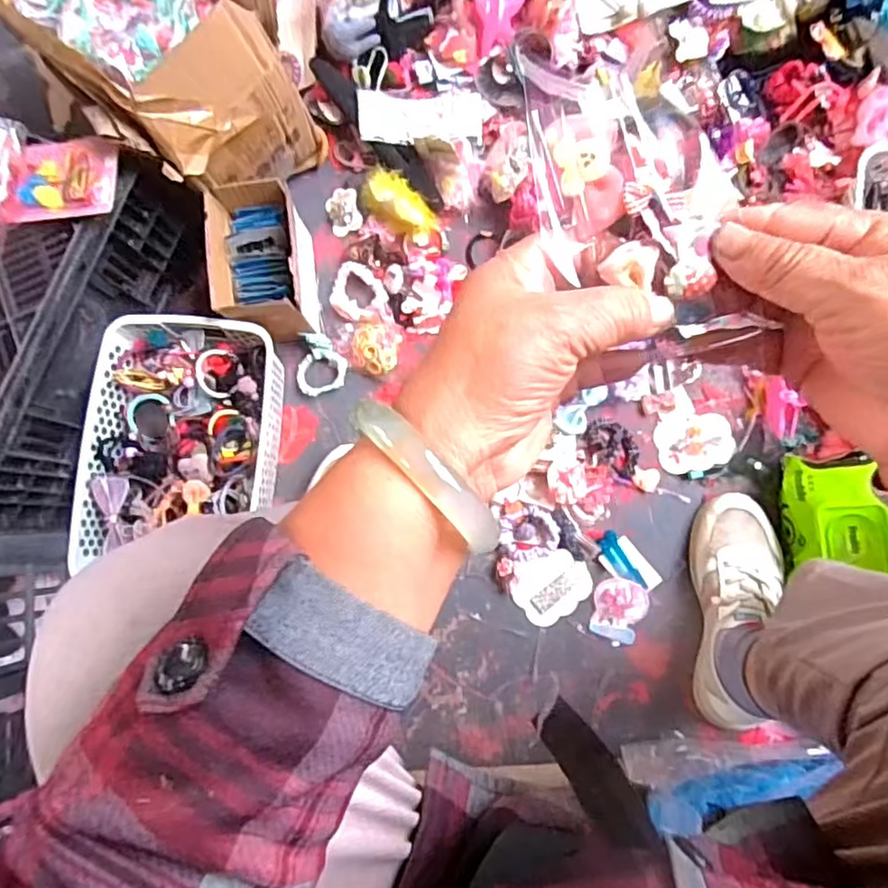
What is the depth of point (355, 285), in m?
0.758
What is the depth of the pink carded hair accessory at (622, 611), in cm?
70.6
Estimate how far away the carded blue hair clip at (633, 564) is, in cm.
71.0
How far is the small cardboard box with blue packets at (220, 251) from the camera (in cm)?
72.0
